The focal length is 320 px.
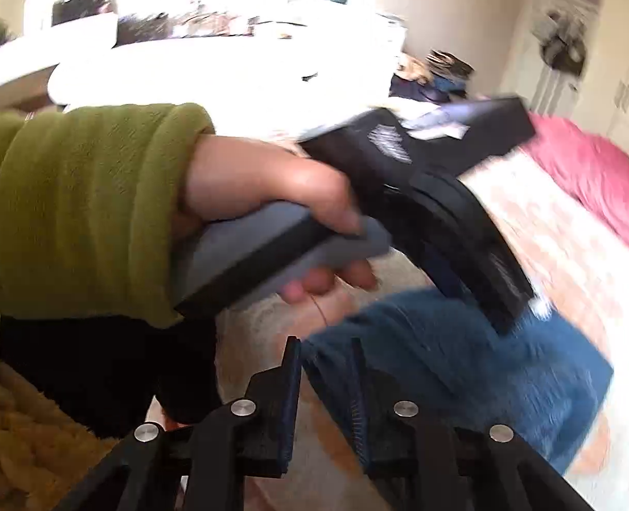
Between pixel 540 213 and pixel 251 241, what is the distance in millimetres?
541

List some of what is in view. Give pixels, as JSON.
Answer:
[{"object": "green sleeve", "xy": [53, 204]}]

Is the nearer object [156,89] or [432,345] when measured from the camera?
[432,345]

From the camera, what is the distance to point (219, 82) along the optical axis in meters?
1.148

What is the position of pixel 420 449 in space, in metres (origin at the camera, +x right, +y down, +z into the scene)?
(0.023, 0.043, 0.058)

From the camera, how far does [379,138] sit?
108 millimetres

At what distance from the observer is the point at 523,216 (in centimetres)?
41.7

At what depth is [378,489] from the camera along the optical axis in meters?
0.142

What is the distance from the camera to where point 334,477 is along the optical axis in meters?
0.151

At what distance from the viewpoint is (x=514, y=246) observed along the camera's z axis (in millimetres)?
342

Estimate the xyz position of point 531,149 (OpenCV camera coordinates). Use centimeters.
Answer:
(61.9, -31.4, 71.3)

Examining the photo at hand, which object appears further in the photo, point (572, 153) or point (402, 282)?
point (572, 153)

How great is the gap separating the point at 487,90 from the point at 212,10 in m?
2.815

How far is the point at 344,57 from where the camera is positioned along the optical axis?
138.5cm

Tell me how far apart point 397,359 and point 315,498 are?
0.323 feet

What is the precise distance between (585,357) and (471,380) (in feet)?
0.469

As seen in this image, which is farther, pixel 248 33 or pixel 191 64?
pixel 248 33

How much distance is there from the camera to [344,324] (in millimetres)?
199
